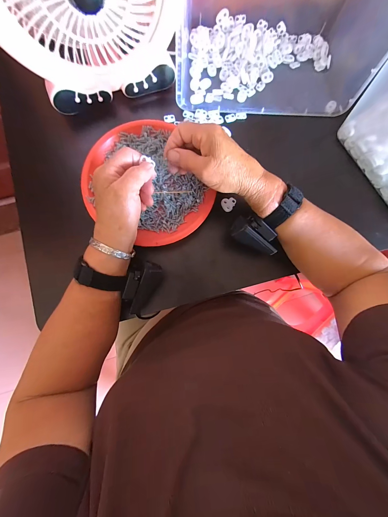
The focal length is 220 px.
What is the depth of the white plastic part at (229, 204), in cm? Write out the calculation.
Opposite edges: (220, 203), (236, 203)
True size ≈ 2.6 cm
Size in pixels = 236 - 220 = 16 px
Distance from the camera = focal length * true size / size in pixels = 220 * 2.6 / 16 = 35.8 cm
